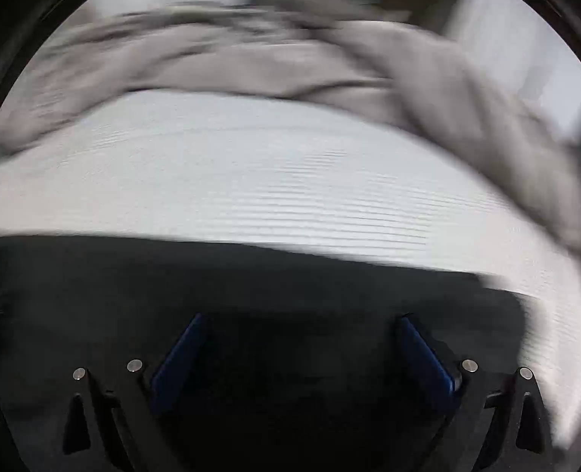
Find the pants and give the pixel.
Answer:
(254, 286)

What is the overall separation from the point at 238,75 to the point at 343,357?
0.52 m

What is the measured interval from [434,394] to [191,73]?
0.62 m

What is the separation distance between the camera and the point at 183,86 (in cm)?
40.7

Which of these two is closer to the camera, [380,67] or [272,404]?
[272,404]

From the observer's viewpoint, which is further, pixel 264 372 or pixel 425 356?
pixel 264 372

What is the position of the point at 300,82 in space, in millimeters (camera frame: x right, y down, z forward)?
(16, -310, 389)

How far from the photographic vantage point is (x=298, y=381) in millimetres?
94

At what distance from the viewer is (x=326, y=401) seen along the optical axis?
0.284ft

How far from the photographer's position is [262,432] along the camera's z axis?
73 millimetres

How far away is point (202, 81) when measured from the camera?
1.318 ft

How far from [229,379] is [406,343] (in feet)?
0.29

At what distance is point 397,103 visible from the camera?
0.36 m

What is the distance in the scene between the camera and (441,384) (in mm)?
55

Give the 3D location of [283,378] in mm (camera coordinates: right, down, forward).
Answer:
(-4, 67, 95)

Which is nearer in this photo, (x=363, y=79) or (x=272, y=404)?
(x=272, y=404)

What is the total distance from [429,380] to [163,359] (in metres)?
0.10

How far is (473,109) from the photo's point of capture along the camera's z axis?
0.27 meters
